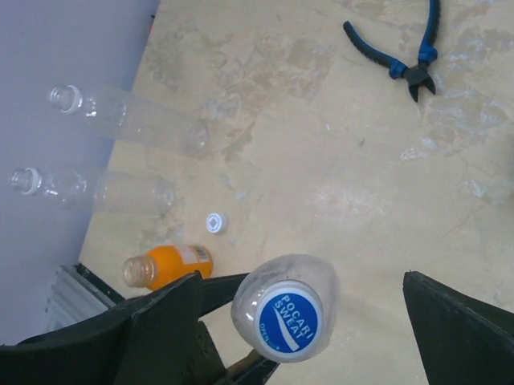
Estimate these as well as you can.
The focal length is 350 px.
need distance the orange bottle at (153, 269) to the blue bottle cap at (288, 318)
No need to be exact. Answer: Straight line: 357 mm.
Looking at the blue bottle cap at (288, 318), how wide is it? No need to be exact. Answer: About 28 mm across.
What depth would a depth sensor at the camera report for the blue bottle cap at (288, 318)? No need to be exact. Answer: It's about 143 mm away.
